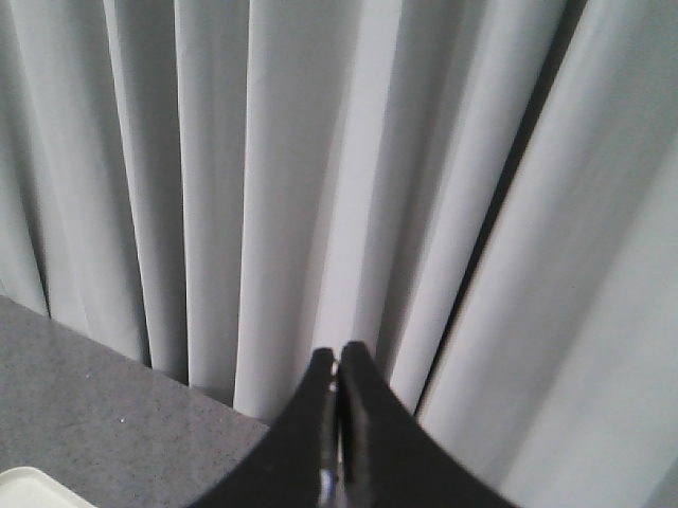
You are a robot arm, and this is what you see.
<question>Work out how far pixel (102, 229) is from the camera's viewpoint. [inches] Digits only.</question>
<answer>27.3</answer>
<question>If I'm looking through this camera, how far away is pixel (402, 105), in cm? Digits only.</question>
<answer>44.8</answer>
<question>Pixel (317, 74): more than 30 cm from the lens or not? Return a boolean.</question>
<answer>true</answer>
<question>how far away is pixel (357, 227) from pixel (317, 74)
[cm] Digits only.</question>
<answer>15.1</answer>
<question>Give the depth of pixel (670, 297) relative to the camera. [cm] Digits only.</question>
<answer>45.2</answer>
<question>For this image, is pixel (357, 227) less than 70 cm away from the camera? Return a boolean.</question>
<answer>true</answer>
